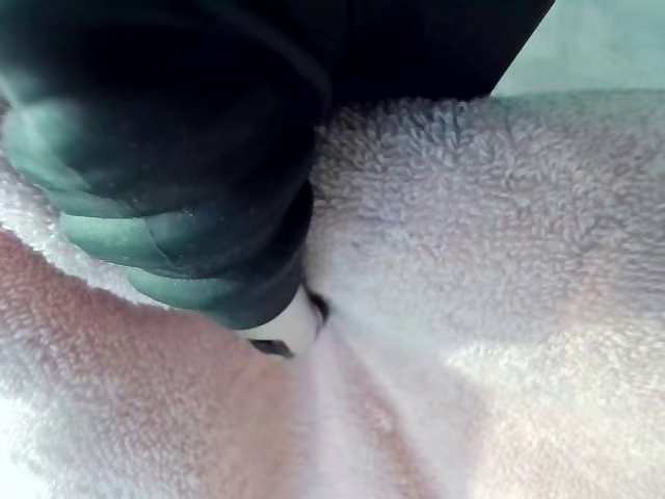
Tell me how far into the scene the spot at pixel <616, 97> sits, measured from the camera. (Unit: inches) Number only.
3.3
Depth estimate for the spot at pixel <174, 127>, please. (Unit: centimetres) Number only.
3.7
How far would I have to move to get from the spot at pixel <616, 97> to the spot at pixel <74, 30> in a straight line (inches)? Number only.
4.6
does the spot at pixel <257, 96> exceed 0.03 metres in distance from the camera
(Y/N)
Y
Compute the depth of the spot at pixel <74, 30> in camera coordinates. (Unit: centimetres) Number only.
3.4
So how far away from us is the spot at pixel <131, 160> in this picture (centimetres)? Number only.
3.9
